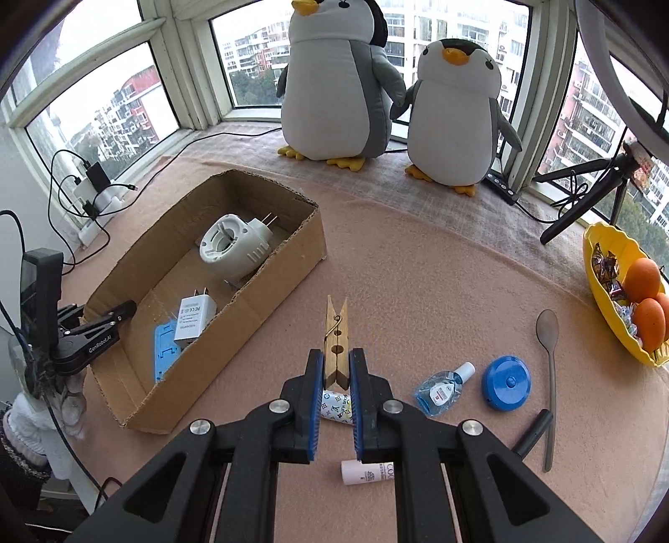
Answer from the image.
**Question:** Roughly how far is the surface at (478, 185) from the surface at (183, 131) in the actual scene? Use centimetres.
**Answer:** 70.8 centimetres.

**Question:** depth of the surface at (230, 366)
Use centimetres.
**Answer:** 21.8 centimetres.

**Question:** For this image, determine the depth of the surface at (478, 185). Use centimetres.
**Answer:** 32.8 centimetres.

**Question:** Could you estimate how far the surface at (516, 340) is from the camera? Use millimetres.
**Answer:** 207 millimetres.

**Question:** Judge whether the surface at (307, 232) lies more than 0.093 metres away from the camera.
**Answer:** Yes.

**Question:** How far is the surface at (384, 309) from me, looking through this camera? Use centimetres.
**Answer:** 23.6 centimetres.

